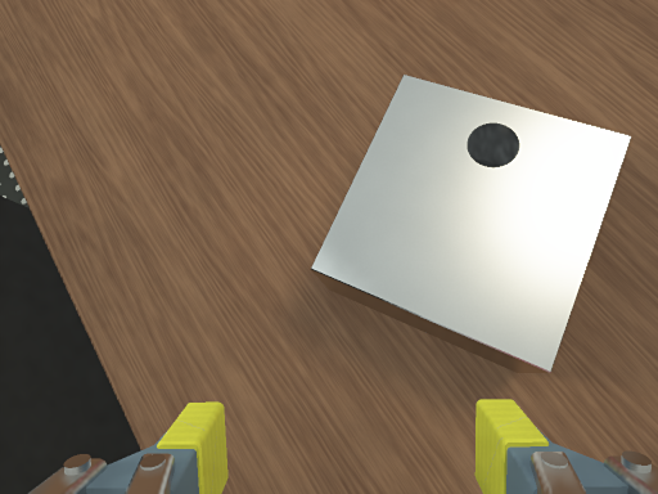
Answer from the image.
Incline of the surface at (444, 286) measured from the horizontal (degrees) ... 0
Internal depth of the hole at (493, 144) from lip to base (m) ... 0.038
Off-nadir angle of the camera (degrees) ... 19
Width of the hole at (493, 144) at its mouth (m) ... 0.024
